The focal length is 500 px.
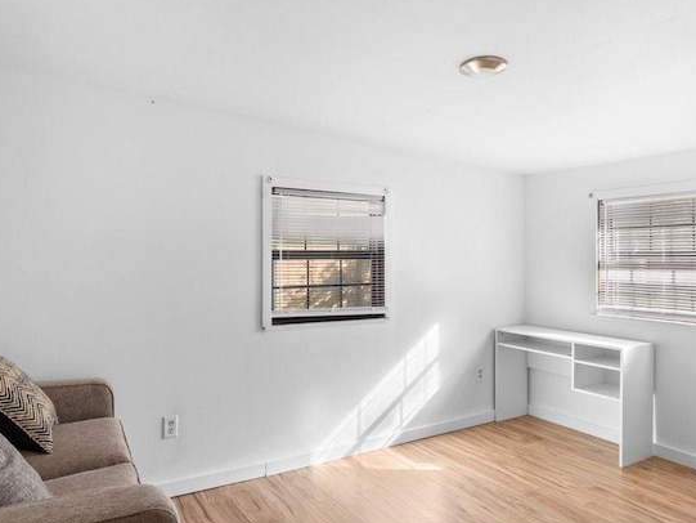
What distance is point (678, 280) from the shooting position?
11.7 ft

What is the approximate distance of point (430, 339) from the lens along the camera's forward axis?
3.91 m

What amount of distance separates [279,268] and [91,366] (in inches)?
47.5

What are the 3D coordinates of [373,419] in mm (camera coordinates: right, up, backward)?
(183, -1140, -3576)

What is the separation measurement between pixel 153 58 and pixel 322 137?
1347 millimetres

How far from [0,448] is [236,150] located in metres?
2.03

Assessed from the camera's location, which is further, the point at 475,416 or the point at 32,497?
the point at 475,416

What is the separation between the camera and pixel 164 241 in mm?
2729

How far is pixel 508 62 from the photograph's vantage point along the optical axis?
2155mm

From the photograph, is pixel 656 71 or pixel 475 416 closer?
pixel 656 71

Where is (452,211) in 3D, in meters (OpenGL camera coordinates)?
(0.84, 0.40, -4.06)

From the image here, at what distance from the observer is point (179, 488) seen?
2764 millimetres

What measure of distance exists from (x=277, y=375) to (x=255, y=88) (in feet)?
5.63

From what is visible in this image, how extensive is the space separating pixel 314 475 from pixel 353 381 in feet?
2.20

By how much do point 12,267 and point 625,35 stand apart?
282 centimetres

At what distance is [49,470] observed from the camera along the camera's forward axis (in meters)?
1.77

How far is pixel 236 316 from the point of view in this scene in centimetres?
297

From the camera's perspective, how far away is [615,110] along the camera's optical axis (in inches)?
108

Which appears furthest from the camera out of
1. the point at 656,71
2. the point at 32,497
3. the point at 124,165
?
the point at 124,165

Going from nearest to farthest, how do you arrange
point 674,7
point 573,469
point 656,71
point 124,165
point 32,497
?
point 32,497, point 674,7, point 656,71, point 124,165, point 573,469

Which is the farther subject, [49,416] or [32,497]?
[49,416]

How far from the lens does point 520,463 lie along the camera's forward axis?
337 centimetres

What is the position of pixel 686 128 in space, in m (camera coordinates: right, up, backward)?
(1.99, 0.78, -3.01)
